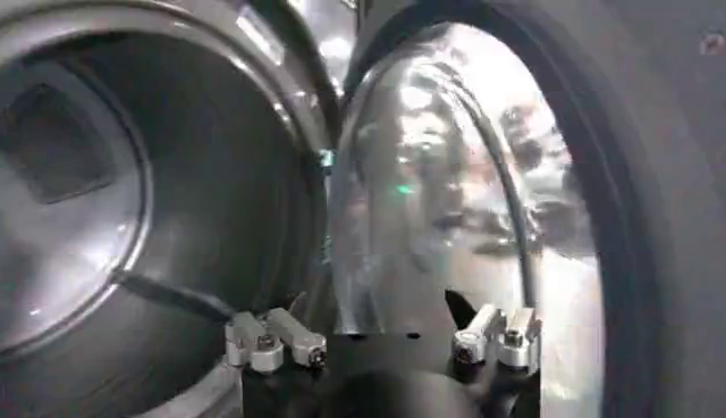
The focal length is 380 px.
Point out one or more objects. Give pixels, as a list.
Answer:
- drum (136, 193)

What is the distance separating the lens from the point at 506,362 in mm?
124

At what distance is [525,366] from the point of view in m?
0.12
